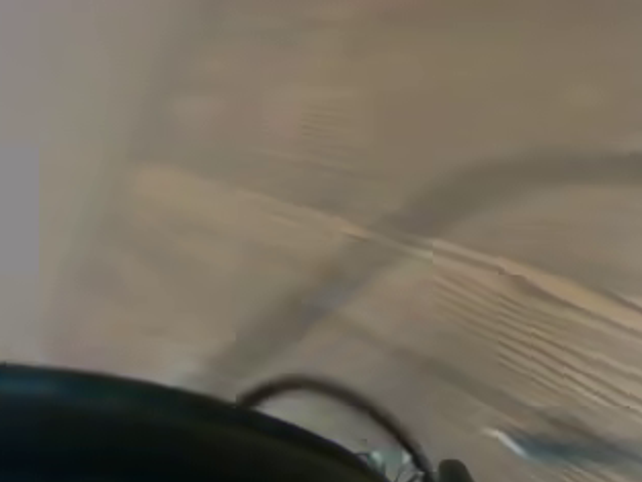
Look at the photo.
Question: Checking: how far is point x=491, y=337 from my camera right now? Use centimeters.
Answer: 38.6 cm.

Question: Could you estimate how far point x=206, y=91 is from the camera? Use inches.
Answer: Around 34.7 in.

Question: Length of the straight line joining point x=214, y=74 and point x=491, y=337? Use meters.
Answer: Estimated: 0.615 m.

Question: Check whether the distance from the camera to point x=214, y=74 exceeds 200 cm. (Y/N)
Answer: N.

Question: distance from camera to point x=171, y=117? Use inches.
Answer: Roughly 37.1 in from the viewpoint.

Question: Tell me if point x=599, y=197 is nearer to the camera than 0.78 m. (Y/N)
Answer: Y.

